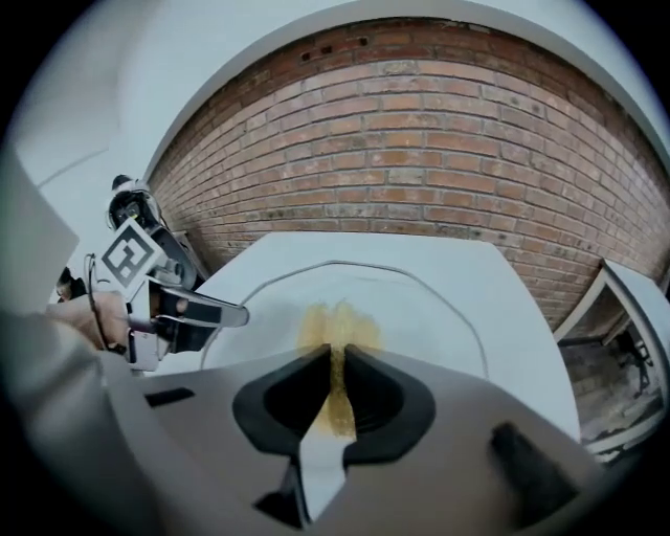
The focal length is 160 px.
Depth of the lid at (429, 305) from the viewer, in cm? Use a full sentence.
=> The z-distance from the camera to the lid at (429, 305) is 24.7cm.
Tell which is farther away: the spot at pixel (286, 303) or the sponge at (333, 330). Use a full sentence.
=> Between the spot at pixel (286, 303) and the sponge at (333, 330), the greater distance from the camera belongs to the spot at pixel (286, 303).
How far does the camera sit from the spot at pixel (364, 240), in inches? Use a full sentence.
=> Looking through the camera, the spot at pixel (364, 240) is about 18.3in away.
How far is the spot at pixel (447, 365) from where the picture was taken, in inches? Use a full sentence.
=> Measured from the camera, the spot at pixel (447, 365) is 6.4in away.
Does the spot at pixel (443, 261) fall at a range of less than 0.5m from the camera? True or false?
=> True
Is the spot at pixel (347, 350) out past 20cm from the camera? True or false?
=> False
